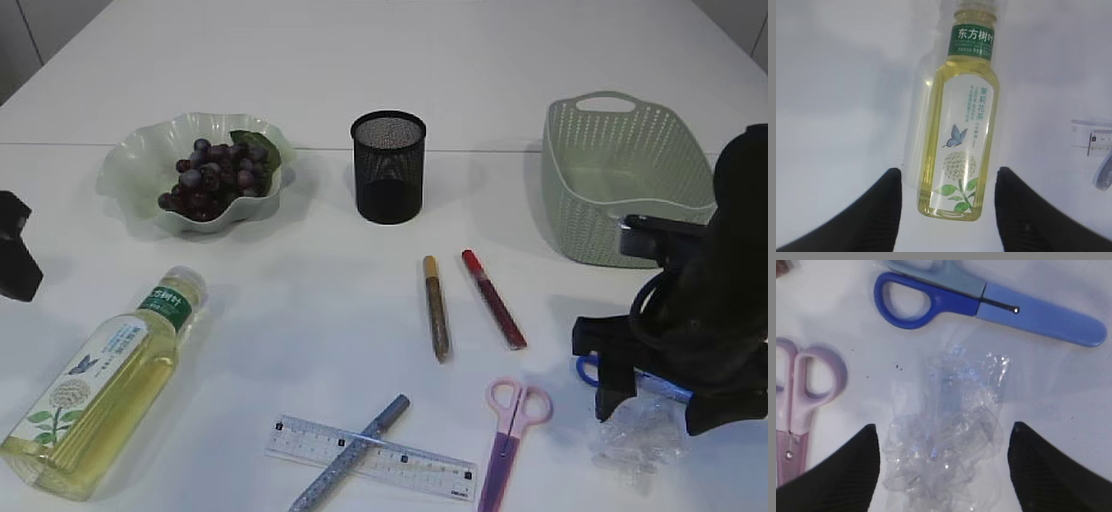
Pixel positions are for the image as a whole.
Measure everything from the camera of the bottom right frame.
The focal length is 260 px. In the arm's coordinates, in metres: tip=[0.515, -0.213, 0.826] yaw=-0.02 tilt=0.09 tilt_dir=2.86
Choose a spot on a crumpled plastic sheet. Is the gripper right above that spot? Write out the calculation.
Crumpled plastic sheet: pixel (944, 428)
Going straight down, the gripper lands at: (946, 395)
Gap right in the picture ~ -0.001 m
Gap up in the picture ~ -0.022 m
Picture right, in the arm's axes = (cos(yaw), sin(yaw)) = (cos(-0.02), sin(-0.02)) = (1.000, -0.020)
Picture up, in the arm's axes = (-sin(yaw), cos(yaw)) = (0.020, 1.000)
Move = gap right * picture right + gap up * picture up = -0.001 * (1.000, -0.020) + (-0.022) * (0.020, 1.000) = (-0.001, -0.022) m
New position = tip + move = (0.515, -0.213) + (-0.001, -0.022) = (0.514, -0.235) m
Distance to move = sqrt((-0.001)**2 + (-0.022)**2) = 0.022 m
Lined up (within 0.02 m)? 0.022 >= 0.02, so no
